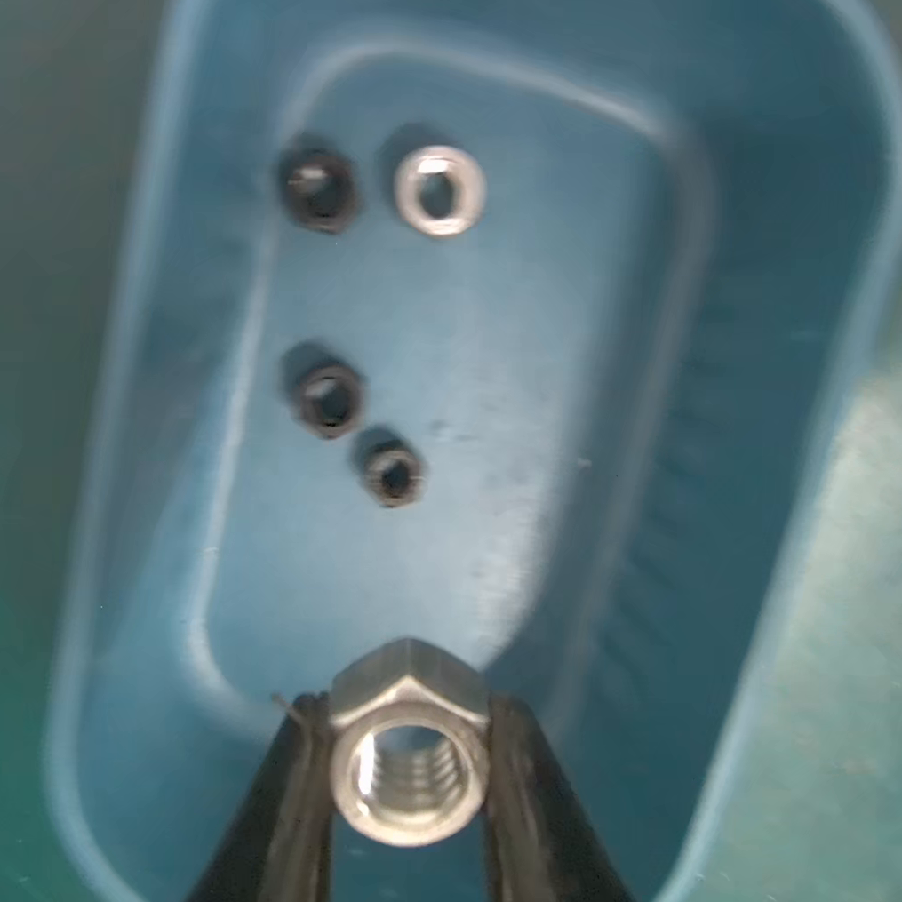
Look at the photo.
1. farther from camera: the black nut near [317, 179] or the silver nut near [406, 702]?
black nut
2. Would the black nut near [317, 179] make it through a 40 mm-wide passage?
yep
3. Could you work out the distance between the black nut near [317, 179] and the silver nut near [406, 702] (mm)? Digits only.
140
